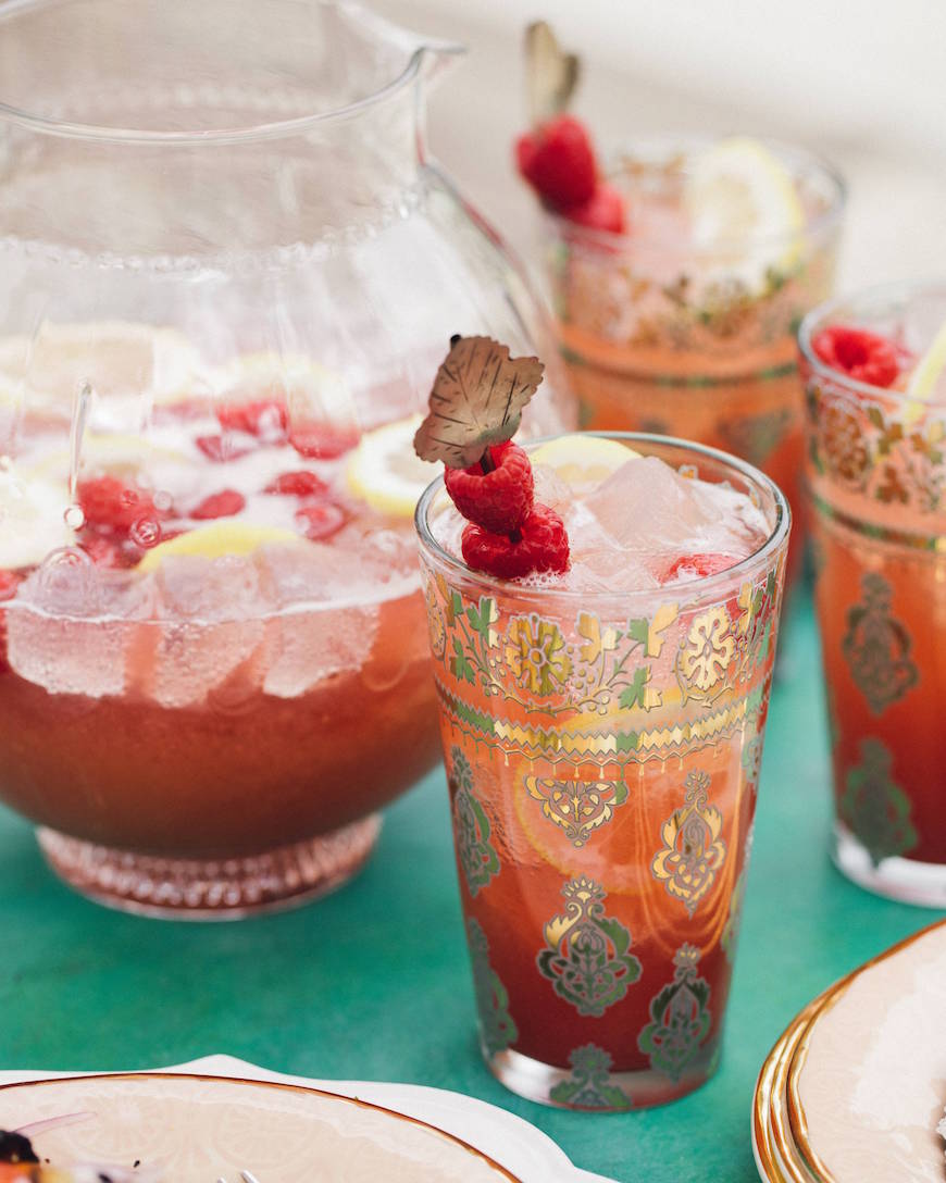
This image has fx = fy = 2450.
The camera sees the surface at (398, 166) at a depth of 669 mm.
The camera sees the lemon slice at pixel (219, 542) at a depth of 608 mm.
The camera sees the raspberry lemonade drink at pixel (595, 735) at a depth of 553 mm.
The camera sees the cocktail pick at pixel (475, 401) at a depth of 528 mm.
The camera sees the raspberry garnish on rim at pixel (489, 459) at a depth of 537 mm.
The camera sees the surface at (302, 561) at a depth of 616 mm.
